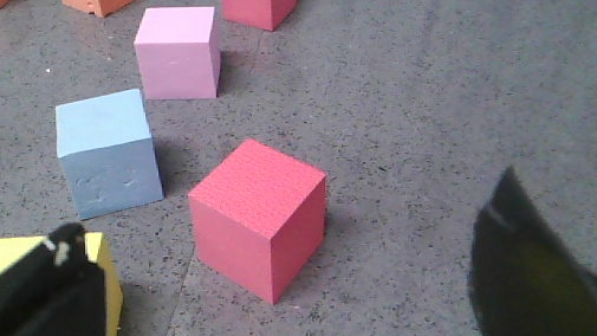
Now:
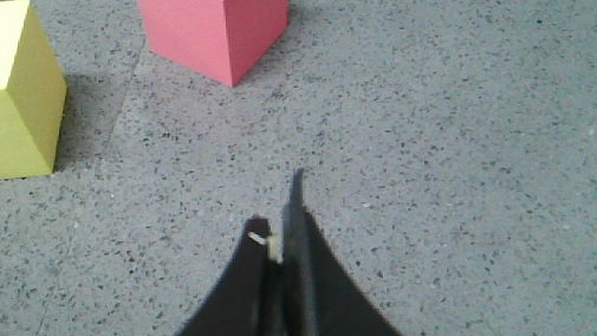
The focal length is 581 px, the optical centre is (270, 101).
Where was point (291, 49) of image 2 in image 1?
[327, 263]
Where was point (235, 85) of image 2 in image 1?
[276, 303]
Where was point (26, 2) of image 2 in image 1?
[99, 235]
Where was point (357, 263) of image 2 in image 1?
out of view
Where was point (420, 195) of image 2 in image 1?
out of view
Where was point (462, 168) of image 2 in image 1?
out of view
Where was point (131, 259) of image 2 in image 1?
out of view
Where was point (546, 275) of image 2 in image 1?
out of view
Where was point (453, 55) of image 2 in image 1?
hidden
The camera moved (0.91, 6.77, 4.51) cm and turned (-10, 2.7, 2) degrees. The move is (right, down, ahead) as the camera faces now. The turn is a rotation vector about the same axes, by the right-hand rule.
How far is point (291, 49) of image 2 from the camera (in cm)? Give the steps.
Same point in image 1: (327, 263)
Lens distortion: small
Without the rotation = (327, 263) rotated by (10, -2.7, -2) degrees = (302, 156)
Parallax in y = 156 − 49 = 107 px
Pixels from centre = 156 − 101 = 55 px
Depth = (focal length × move down − pixels from centre × move ahead) ÷ parallax = (581 × 6.77 − 55 × 4.51) ÷ 107 = (3933.37 − 248.05) ÷ 107 = 3685.32 ÷ 107 = 34.4 cm
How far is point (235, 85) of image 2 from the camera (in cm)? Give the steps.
Same point in image 1: (276, 303)
Lens distortion: small
Without the rotation = (276, 303) rotated by (10, -2.7, -2) degrees = (254, 195)
Parallax in y = 195 − 85 = 110 px
Pixels from centre = 195 − 101 = 94 px
Depth = (focal length × move down − pixels from centre × move ahead) ÷ parallax = (581 × 6.77 − 94 × 4.51) ÷ 110 = (3933.37 − 423.94) ÷ 110 = 3509.43 ÷ 110 = 31.9 cm
